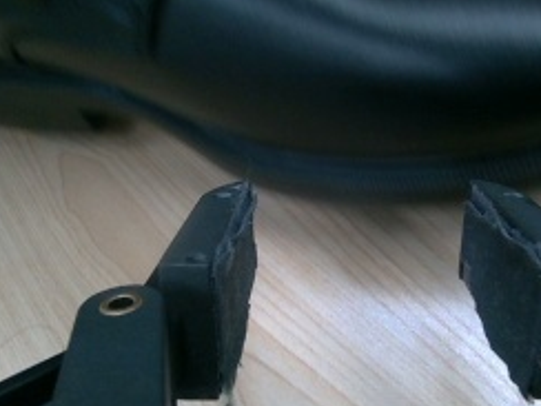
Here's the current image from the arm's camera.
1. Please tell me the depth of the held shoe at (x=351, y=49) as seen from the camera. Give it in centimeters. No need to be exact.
12
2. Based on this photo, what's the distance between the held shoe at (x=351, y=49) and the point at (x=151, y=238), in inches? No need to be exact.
4
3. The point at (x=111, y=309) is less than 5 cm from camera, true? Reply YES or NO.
NO
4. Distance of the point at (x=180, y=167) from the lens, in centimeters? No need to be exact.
21
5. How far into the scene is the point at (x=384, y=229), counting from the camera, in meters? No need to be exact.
0.17
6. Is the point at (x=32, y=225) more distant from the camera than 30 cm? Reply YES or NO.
NO
